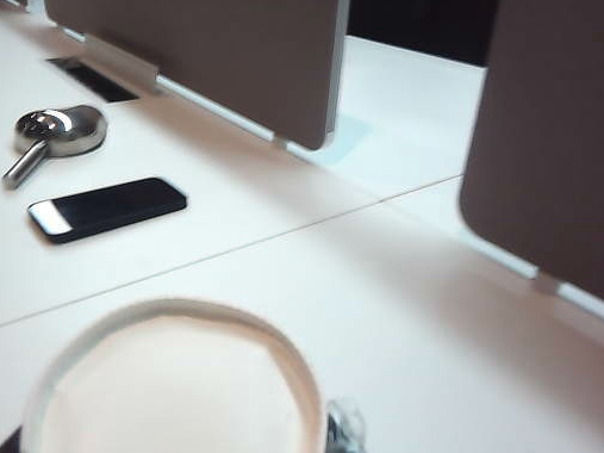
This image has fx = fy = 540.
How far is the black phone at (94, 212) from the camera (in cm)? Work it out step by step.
True size ≈ 16.0 cm
Endpoints: (39, 225), (181, 193)
Size in pixels = √((181 − 39)² + (225 − 193)²) = 146 px
Distance from the camera = focal length × true size ÷ size in pixels = 540 × 16.0 ÷ 146 = 59.2 cm
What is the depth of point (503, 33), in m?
0.46
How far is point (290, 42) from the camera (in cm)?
69.4
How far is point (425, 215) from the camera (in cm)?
62.7
